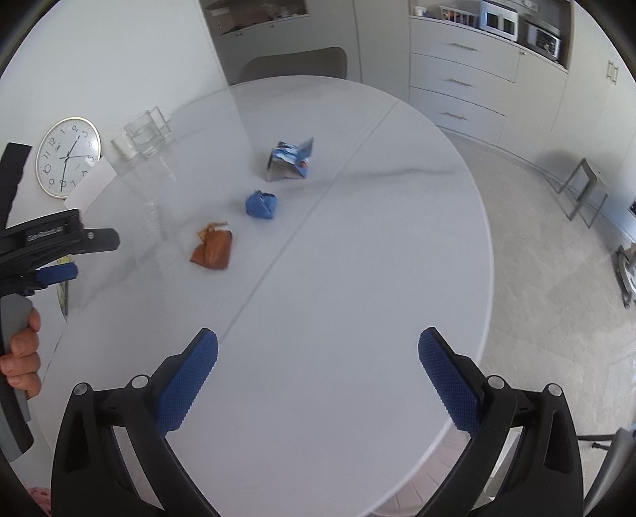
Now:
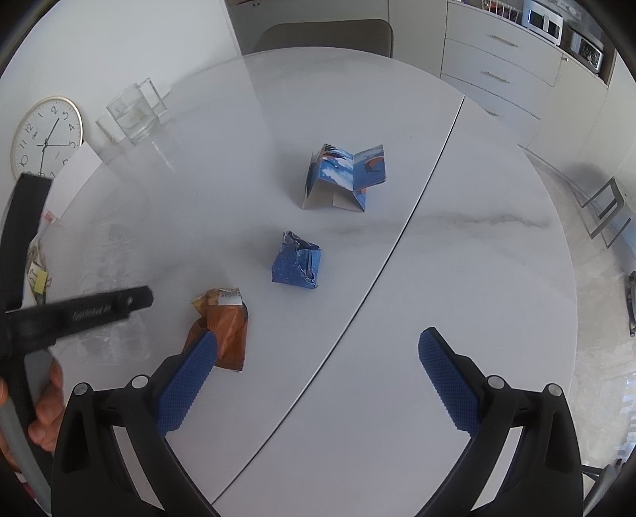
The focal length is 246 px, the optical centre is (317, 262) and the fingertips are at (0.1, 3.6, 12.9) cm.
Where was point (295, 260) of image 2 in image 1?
[260, 201]
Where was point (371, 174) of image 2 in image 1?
[305, 153]
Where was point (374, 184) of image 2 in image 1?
[305, 157]
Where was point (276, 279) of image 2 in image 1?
[249, 213]
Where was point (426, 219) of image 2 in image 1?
[347, 177]
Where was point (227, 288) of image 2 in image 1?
[220, 222]
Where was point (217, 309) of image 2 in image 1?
[213, 233]
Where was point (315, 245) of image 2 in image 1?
[272, 194]
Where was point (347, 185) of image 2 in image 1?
[291, 161]
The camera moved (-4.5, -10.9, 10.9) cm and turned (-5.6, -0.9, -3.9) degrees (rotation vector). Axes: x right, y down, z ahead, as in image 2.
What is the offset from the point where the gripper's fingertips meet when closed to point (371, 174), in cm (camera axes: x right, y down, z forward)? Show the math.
In image 1: (305, 153)
Lens distortion: too large to triangulate
Depth ≈ 18.9 cm
Right of the camera ≈ 4.4 cm
Down from the camera ≈ -7.2 cm
Offset = (right, down, depth) − fingertips = (4.4, -7.2, 18.9) − (0.1, 3.6, 12.9) = (4.3, -10.8, 6.0) cm
Between the fingers? no
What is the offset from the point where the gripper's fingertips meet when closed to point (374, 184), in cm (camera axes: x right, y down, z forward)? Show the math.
In image 1: (305, 157)
Lens distortion: too large to triangulate
Depth ≈ 18.4 cm
Right of the camera ≈ 4.5 cm
Down from the camera ≈ -6.2 cm
Offset = (right, down, depth) − fingertips = (4.5, -6.2, 18.4) − (0.1, 3.6, 12.9) = (4.4, -9.8, 5.5) cm
Between the fingers? no
